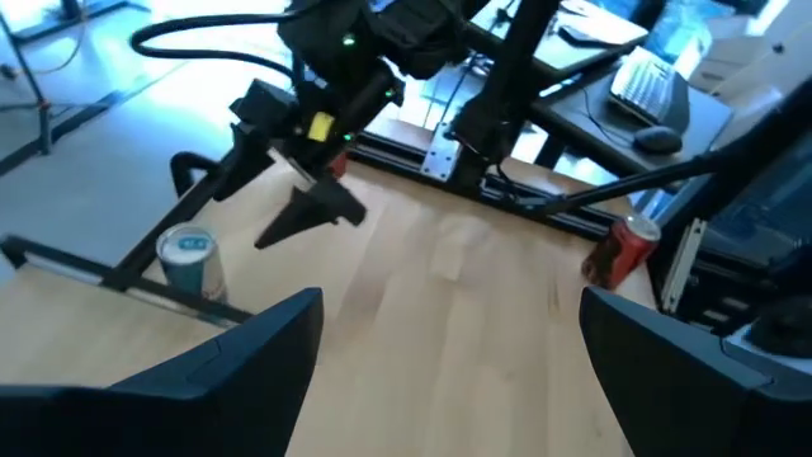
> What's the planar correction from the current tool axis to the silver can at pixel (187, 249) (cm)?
left: 22 cm, then down: 9 cm
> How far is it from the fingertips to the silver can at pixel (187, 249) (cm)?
35 cm
